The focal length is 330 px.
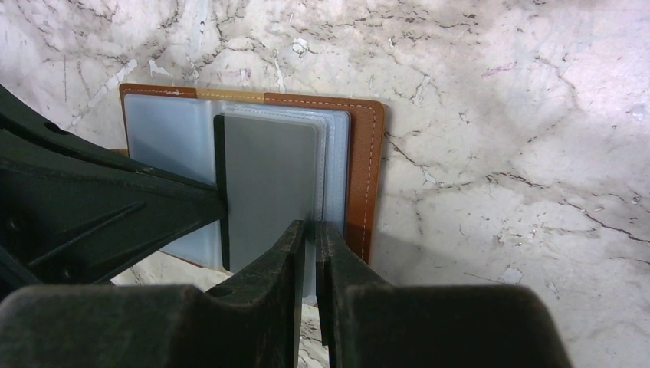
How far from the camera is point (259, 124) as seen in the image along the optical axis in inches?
6.01

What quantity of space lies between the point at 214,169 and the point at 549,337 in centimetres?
16.5

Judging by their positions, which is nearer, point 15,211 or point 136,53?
point 15,211

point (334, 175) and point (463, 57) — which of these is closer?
point (463, 57)

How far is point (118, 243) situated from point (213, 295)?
11.3cm

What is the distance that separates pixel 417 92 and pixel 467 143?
0.028 metres

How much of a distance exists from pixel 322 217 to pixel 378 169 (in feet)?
0.112

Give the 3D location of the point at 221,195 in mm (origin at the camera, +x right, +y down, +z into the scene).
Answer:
(-55, 5, 173)

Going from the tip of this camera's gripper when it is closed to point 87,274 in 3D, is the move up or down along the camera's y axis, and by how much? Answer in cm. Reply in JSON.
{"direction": "down", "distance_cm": 2.3}

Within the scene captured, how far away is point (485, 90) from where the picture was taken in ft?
0.392

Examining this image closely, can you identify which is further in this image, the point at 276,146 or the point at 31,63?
the point at 31,63

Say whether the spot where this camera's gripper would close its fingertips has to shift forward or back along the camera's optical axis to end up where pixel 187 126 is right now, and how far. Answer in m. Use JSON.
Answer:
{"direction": "forward", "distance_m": 0.026}

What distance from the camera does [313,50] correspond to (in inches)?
5.77

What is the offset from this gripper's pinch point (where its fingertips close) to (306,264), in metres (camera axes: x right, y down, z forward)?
(-0.003, 0.020, 0.011)

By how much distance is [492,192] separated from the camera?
125 mm

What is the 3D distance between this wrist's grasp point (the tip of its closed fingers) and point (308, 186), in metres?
0.018

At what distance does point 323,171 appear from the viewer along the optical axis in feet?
0.476

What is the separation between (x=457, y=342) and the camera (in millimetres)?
30

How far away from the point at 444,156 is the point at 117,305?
121 millimetres

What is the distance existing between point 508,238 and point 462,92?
58mm

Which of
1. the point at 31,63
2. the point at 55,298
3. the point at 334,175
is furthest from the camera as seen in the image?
the point at 31,63

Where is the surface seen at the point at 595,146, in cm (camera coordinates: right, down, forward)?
(8.8, -1.3, 10.8)

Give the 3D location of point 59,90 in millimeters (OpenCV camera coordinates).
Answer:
(-199, -71, 243)

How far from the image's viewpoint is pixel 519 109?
0.116 m

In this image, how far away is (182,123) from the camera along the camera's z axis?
0.175 meters

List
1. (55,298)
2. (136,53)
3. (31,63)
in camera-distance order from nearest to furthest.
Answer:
(55,298), (136,53), (31,63)

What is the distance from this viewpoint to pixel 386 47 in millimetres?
132
